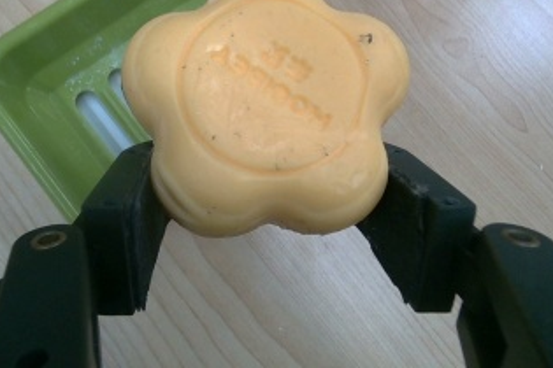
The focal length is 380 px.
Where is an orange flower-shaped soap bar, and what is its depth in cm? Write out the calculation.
Location: (264, 74)
Edge pixels: (129, 101), (405, 92)
Apparent size = √((405 - 129)² + (101 - 92)²) = 276 px
Real size ≈ 4.9 cm
Depth = focal length · real size / apparent size = 380 · 4.9 / 276 = 6.7 cm
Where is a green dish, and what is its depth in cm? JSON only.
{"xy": [50, 65], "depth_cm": 15.6}
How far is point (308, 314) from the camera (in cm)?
16.7
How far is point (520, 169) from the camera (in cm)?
18.5
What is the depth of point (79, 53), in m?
0.16
